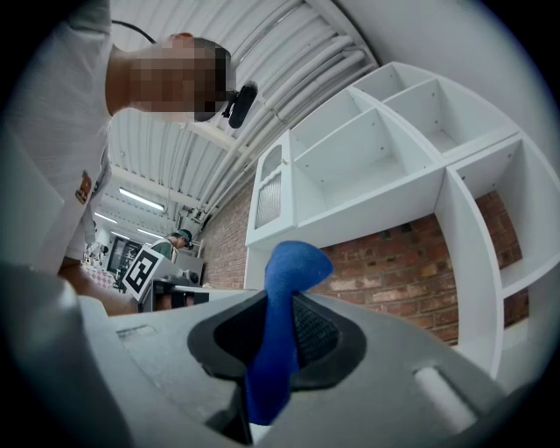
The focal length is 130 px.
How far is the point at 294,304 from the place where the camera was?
3.75 inches

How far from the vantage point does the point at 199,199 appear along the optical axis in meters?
2.898

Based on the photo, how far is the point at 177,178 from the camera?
2.225m

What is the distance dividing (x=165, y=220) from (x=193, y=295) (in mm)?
4801

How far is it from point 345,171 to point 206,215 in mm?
2946

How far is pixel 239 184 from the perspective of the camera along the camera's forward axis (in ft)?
6.529

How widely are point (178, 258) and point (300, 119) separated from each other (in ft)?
8.906

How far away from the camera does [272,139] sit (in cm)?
133.6

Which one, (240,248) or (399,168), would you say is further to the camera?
(240,248)

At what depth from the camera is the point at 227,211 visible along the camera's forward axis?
2162 millimetres

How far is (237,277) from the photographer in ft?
4.004

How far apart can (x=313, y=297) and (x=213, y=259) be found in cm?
226.3

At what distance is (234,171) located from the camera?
1729 millimetres

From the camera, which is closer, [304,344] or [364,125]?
[304,344]

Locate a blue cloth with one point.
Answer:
[293,260]

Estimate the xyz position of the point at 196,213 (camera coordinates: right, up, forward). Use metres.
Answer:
(-1.939, 0.258, 2.737)

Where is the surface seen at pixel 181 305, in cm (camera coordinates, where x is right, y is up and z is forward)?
(-11.9, -9.8, 12.1)
